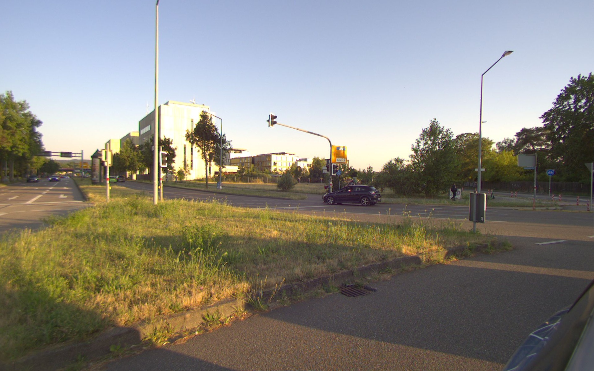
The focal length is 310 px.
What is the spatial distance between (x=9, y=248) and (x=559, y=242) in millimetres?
11894

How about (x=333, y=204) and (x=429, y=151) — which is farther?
(x=429, y=151)

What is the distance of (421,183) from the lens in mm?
31310

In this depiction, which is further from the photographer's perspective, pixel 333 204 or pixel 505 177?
pixel 505 177

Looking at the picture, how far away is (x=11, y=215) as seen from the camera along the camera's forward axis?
41.3 feet

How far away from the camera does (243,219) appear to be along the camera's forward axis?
9.73 metres

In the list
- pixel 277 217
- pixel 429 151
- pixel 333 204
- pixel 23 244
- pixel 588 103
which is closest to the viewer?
pixel 23 244

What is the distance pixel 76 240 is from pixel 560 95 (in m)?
71.5

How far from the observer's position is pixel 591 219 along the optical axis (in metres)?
13.7

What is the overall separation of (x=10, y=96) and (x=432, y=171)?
59.7 meters

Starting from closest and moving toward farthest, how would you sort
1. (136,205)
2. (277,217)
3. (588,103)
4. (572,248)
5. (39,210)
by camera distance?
1. (572,248)
2. (277,217)
3. (136,205)
4. (39,210)
5. (588,103)

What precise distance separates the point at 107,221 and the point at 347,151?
21.4 metres

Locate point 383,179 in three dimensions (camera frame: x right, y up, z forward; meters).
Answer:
(9.09, 0.26, 30.98)

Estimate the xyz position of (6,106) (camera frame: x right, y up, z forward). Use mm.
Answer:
(-42041, 10660, 45107)

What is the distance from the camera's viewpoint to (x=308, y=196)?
3036cm

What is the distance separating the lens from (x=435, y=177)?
30673 millimetres

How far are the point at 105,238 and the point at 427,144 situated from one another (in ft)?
103

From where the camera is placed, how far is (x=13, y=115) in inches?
1745

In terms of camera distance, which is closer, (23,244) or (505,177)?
(23,244)

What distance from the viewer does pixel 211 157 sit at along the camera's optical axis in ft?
140

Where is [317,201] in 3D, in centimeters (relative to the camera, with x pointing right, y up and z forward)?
(198, -152, 2464)

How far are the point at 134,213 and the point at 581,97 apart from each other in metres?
64.5

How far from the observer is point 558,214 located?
624 inches
